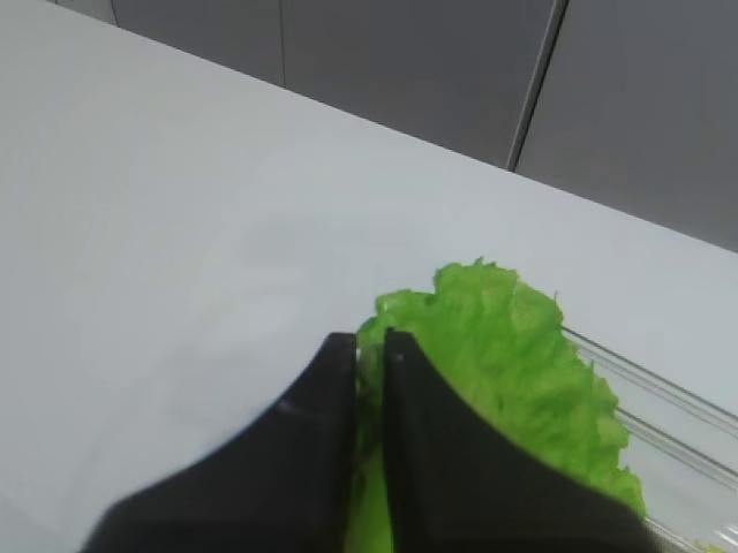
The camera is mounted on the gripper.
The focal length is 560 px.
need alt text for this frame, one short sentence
A robot gripper's dark fingers in front of a green lettuce leaf over a white surface.
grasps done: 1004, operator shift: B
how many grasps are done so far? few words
1004 grasps
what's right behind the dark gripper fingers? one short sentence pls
A frilly leafy piece is right behind the gripper fingers.
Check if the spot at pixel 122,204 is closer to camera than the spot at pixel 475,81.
yes
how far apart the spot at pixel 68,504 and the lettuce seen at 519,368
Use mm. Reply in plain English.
Taking depth into account, the spot at pixel 68,504 and the lettuce seen at 519,368 are 172 millimeters apart.
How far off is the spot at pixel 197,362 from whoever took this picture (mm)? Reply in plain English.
The spot at pixel 197,362 lies at roughly 252 millimeters from the camera.
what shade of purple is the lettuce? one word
Green
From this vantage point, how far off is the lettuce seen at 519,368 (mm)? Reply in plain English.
From the viewpoint of this photo, the lettuce seen at 519,368 is 150 millimeters away.
